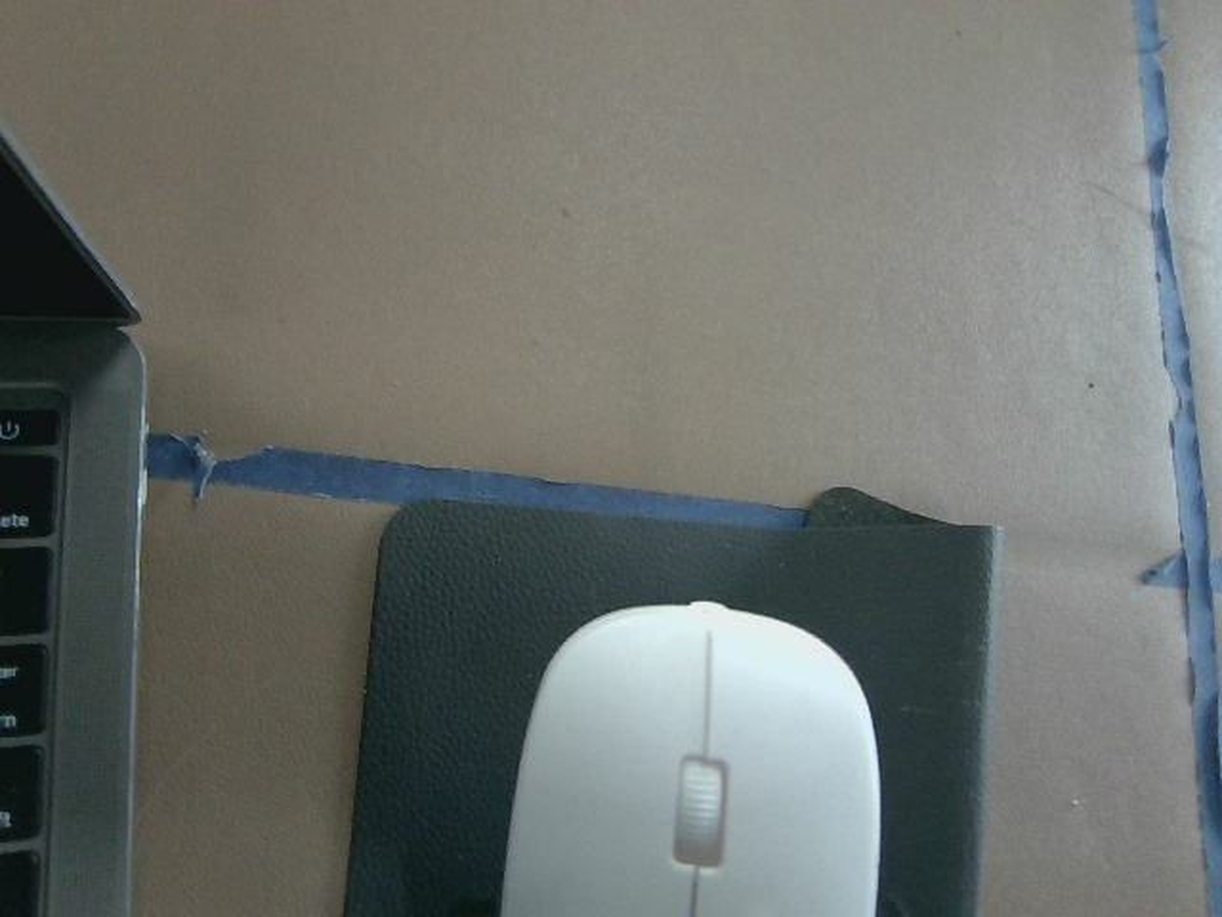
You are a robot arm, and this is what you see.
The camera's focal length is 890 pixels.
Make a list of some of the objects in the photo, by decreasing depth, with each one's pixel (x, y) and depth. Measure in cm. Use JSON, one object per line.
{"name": "blue tape strip", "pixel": [1186, 455], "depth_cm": 26.5}
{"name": "black leather mouse pad", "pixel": [474, 602], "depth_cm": 19.8}
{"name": "blue tape strip", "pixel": [168, 455], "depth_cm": 19.0}
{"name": "gray laptop", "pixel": [73, 384], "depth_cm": 18.0}
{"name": "white computer mouse", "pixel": [705, 759], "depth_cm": 12.9}

